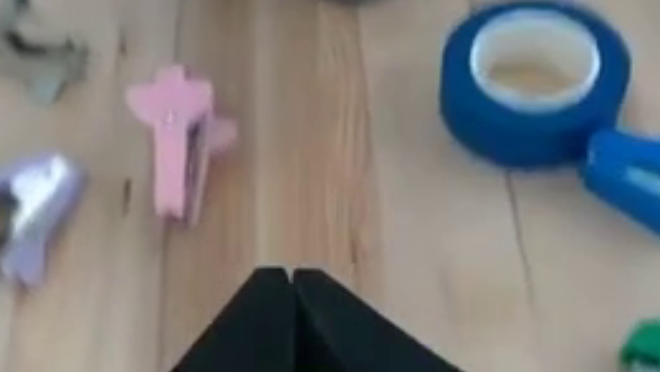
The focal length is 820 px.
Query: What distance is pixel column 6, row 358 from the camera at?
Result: Around 10.6 inches
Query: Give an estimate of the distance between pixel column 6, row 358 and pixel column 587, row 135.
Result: Around 8.3 inches
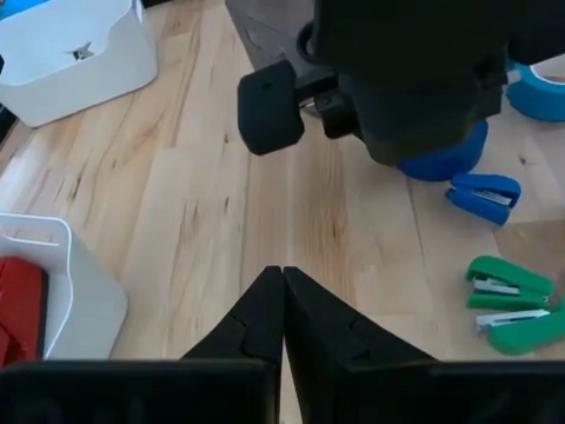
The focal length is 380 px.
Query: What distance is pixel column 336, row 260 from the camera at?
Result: Around 10.2 inches
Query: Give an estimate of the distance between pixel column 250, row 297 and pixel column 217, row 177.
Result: Around 10.0 inches
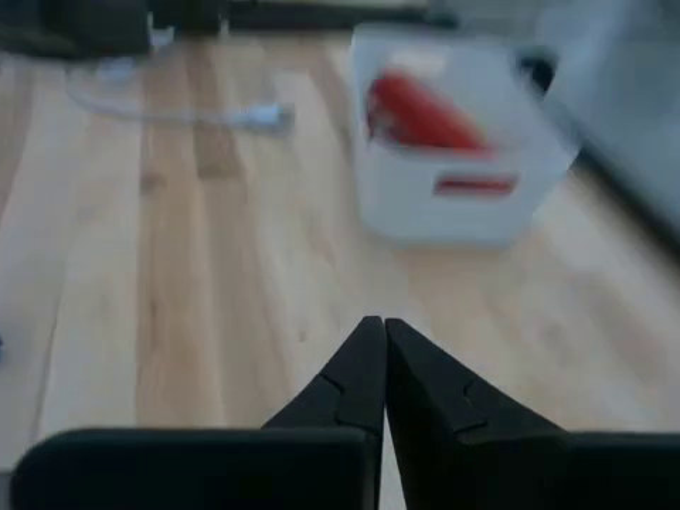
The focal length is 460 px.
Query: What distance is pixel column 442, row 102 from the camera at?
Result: Around 14.9 inches
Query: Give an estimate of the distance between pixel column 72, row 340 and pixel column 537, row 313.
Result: Around 11.4 inches
